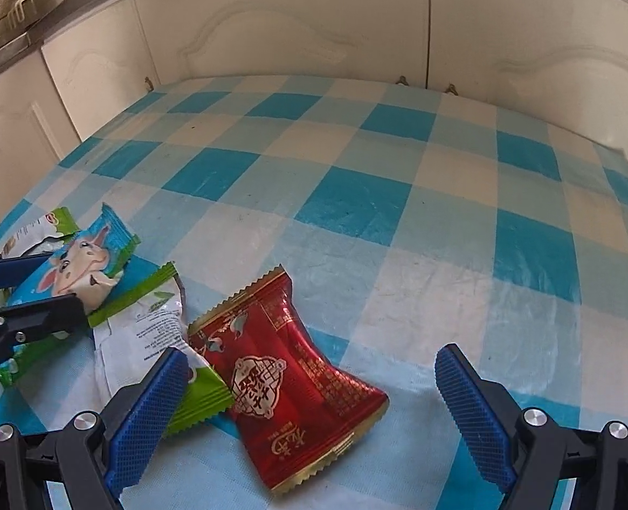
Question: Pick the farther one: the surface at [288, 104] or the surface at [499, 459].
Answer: The surface at [288, 104].

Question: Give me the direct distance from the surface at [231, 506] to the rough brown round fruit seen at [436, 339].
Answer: This image doesn't seem to have a rough brown round fruit in it.

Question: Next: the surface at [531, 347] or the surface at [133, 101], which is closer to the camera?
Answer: The surface at [531, 347].

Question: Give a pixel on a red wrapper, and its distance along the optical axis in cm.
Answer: [290, 377], 10.8 centimeters

